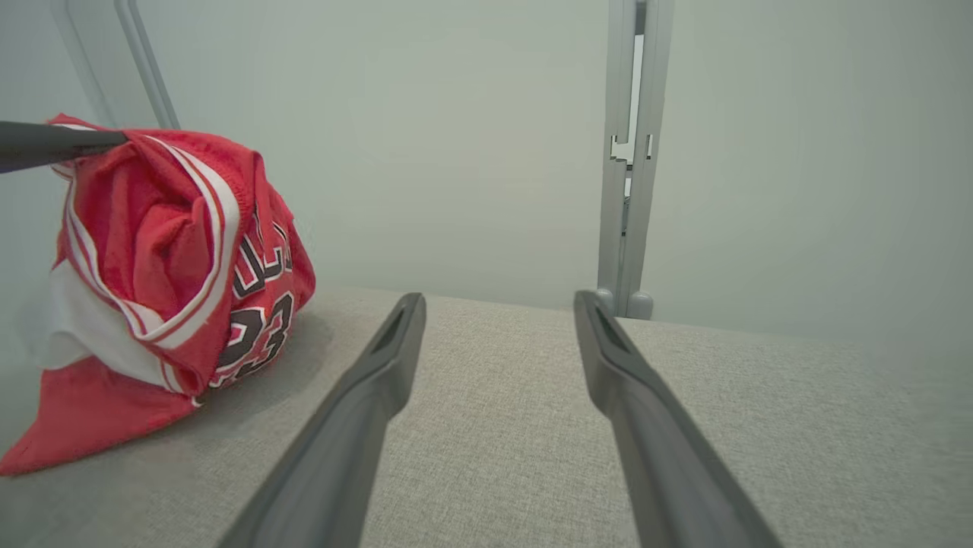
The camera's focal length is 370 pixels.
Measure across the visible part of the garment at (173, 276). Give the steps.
True size ≈ 20.8 cm
Edge pixels: (147, 433), (197, 133)
Size in pixels = √((197 − 147)² + (433 − 133)²) = 304 px
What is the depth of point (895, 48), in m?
0.384
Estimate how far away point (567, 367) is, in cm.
29.2
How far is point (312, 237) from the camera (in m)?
0.797
